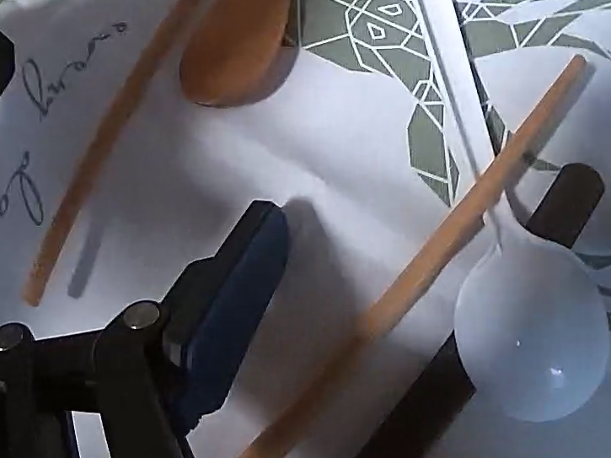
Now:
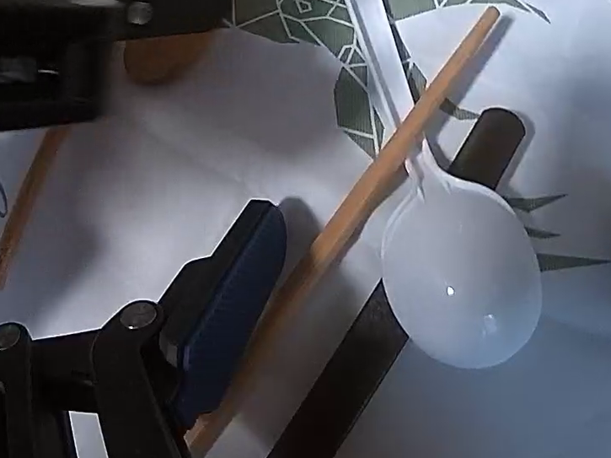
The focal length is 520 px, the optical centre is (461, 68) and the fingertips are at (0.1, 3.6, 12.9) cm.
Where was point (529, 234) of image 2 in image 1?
[601, 292]
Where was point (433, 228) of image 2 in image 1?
[507, 282]
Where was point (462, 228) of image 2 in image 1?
[534, 283]
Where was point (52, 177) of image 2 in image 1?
[98, 192]
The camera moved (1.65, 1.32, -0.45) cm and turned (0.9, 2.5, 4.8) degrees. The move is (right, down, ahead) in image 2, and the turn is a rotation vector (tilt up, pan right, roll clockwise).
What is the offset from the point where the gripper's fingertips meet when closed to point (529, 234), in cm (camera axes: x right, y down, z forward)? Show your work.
Match in image 1: (601, 292)
Lens distortion: too large to triangulate
Depth ≈ 11.9 cm
Right of the camera ≈ 1.6 cm
Down from the camera ≈ 4.0 cm
From the fingertips = (right, down, depth) − fingertips = (1.6, 4.0, 11.9) − (0.1, 3.6, 12.9) = (1.5, 0.4, -1.0) cm
Between the fingers? yes
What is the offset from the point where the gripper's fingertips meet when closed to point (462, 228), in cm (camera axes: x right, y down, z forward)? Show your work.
Match in image 1: (534, 283)
Lens distortion: too large to triangulate
Depth ≈ 11.2 cm
Right of the camera ≈ 0.0 cm
Down from the camera ≈ 3.6 cm
From the fingertips = (right, down, depth) − fingertips = (0.0, 3.6, 11.2) − (0.1, 3.6, 12.9) = (-0.1, 0.0, -1.7) cm
Between the fingers? yes
